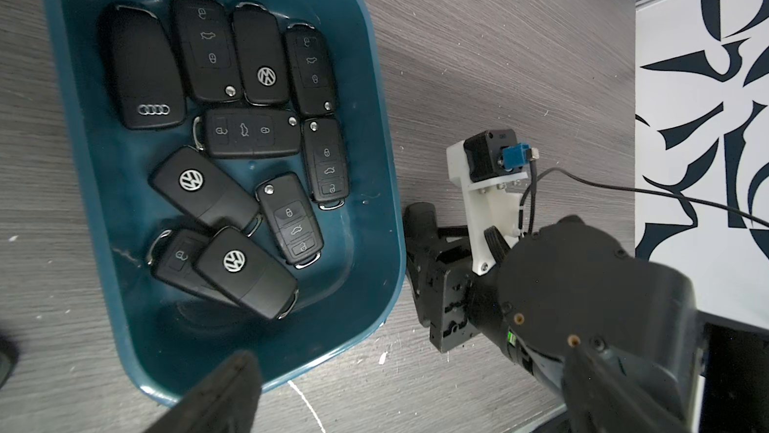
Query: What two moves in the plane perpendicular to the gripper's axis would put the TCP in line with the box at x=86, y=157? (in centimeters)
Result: left by 14.1 cm; up by 3.3 cm
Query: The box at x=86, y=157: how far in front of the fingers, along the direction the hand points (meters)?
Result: approximately 0.073 m
